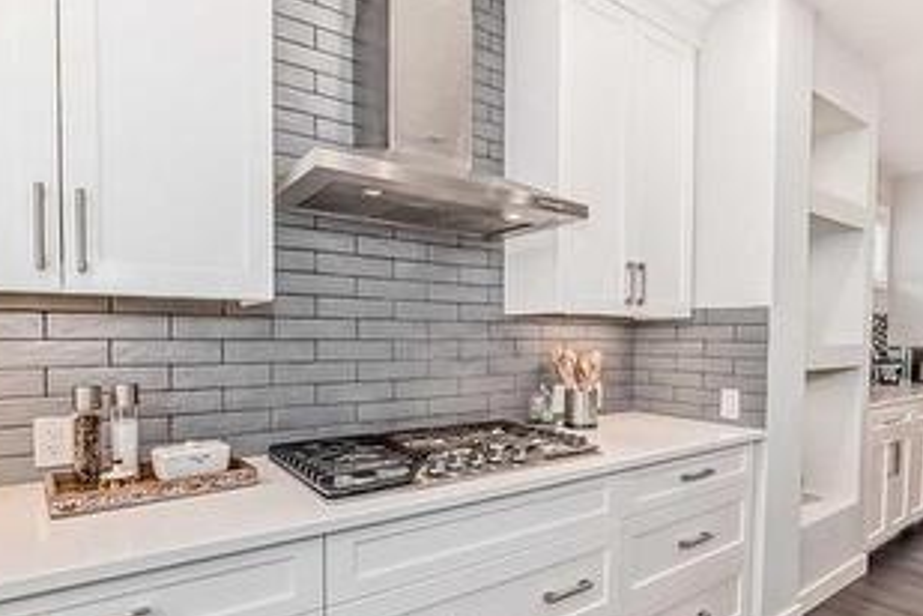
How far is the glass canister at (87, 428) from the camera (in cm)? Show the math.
Opposite edges: (89, 383), (90, 482)
True size ≈ 22.5 cm
Size in the image = √((90 − 89)² + (482 − 383)²) = 99 px
Focal length ≈ 570 px
Distance = focal length × true size / size in the image = 570 × 22.5 / 99 = 129.5 cm
